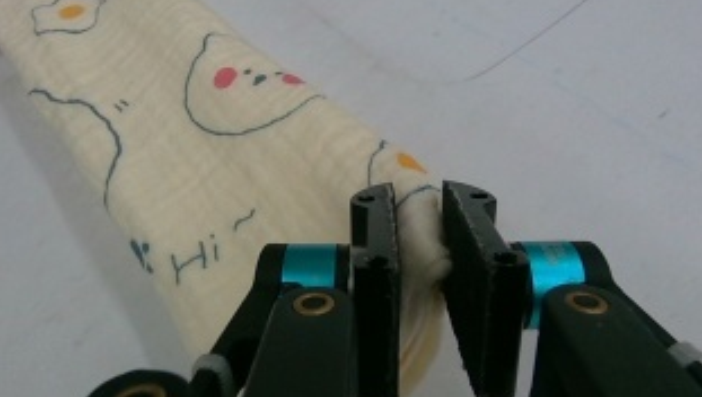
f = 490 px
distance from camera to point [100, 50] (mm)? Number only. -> 195
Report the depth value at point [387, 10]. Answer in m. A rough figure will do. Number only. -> 0.21
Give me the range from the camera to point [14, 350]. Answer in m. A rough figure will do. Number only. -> 0.16
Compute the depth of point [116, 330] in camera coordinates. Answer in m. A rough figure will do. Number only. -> 0.15
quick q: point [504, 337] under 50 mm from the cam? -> no
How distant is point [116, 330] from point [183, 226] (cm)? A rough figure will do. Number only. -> 4
